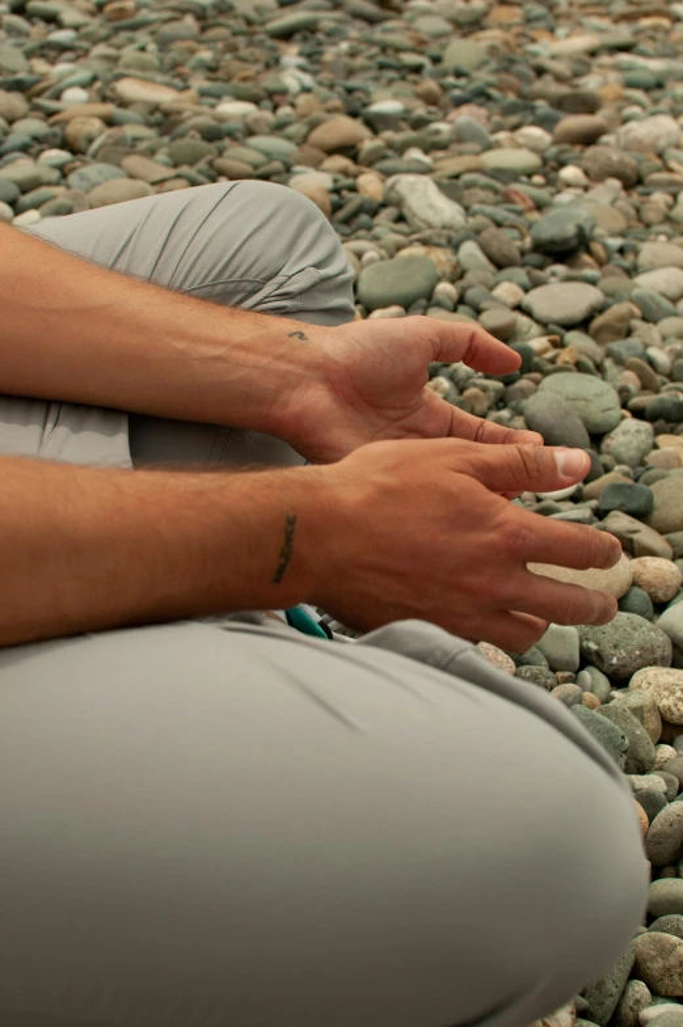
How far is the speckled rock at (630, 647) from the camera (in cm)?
164.3
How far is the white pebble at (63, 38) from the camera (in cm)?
389.5
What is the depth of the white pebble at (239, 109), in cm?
345.7
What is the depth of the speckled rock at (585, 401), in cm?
222.1
